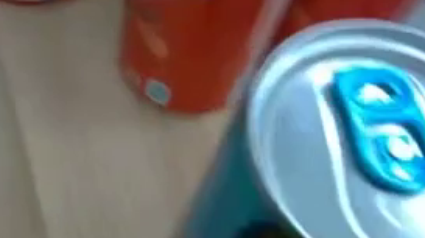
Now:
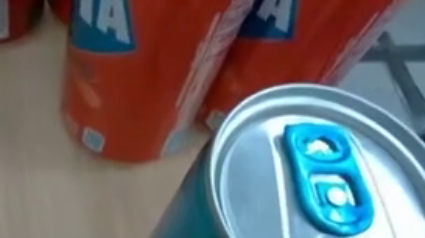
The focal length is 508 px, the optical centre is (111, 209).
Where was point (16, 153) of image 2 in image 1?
[77, 113]
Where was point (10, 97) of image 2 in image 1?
[65, 56]
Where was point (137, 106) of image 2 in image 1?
[206, 51]
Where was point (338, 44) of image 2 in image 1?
out of view
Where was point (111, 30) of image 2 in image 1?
out of view
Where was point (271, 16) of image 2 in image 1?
out of view
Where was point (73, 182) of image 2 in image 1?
[139, 138]
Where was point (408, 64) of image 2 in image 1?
out of view
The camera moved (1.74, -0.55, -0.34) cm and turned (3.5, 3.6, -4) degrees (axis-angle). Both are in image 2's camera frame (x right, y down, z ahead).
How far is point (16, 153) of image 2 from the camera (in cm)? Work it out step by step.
Match in image 1: (77, 113)
Lens distortion: small
With the camera's turn undone = (77, 113) rotated by (-3.5, -3.6, 4) degrees = (51, 141)
Parallax in x = 51 - 16 = 35 px
Pixels from centre = 51 - 111 = -60 px
Depth = (focal length * move right - pixels from centre * move ahead) / parallax = (508 * 1.74 - (-60) * (-0.34)) / 35 = (883.92 - 20.4) / 35 = 863.52 / 35 = 24.7 cm
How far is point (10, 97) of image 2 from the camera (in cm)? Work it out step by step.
Match in image 1: (65, 56)
Lens distortion: small
With the camera's turn undone = (65, 56) rotated by (-3.5, -3.6, 4) degrees = (43, 84)
Parallax in x = 43 - 10 = 33 px
Pixels from centre = 43 - 111 = -68 px
Depth = (focal length * move right - pixels from centre * move ahead) / parallax = (508 * 1.74 - (-68) * (-0.34)) / 33 = (883.92 - 23.12) / 33 = 860.8 / 33 = 26.1 cm
